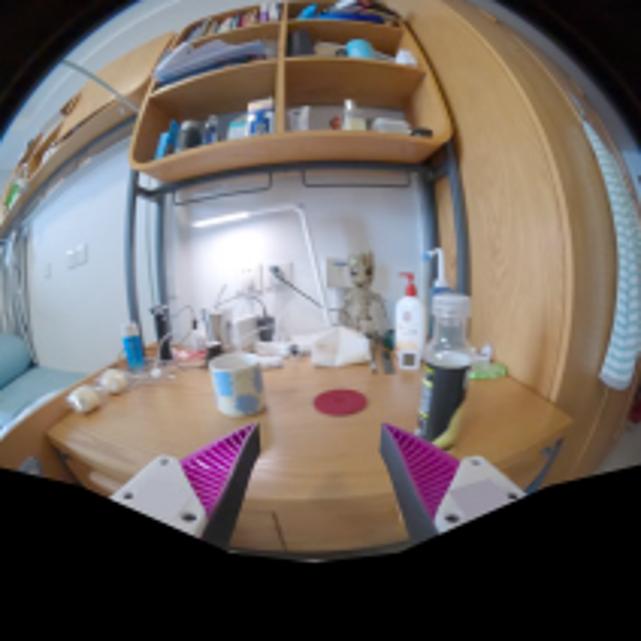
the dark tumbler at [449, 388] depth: 260 mm
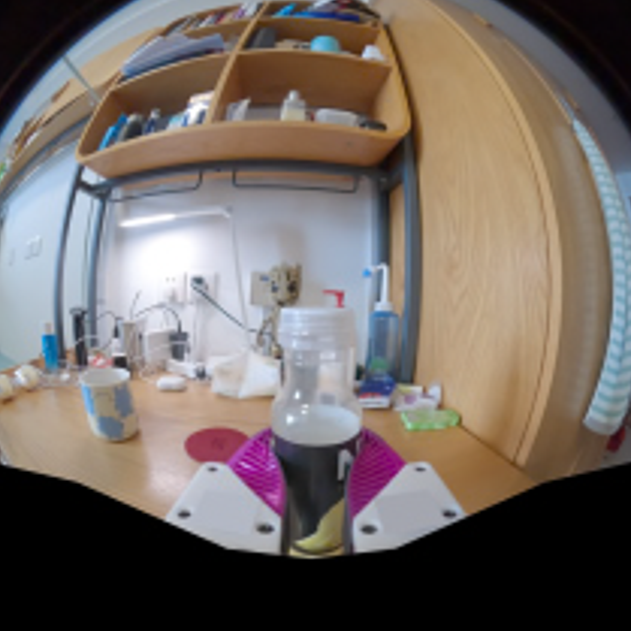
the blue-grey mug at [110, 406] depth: 236 mm
